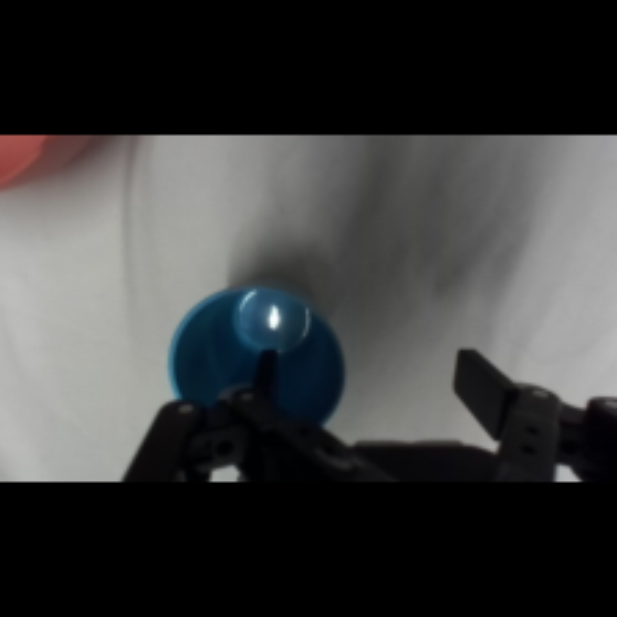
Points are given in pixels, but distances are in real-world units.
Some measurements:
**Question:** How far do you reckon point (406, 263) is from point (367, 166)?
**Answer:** Point (406, 263) and point (367, 166) sit about 2.5 inches from each other.

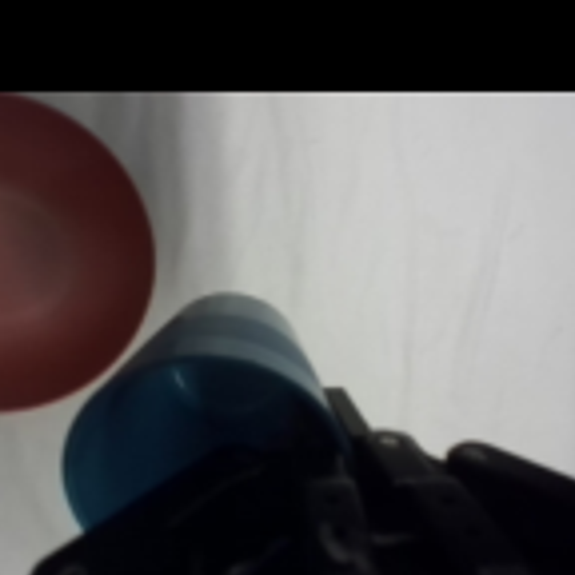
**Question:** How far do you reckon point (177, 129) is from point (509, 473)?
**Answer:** Point (177, 129) and point (509, 473) sit about 12.8 inches from each other.

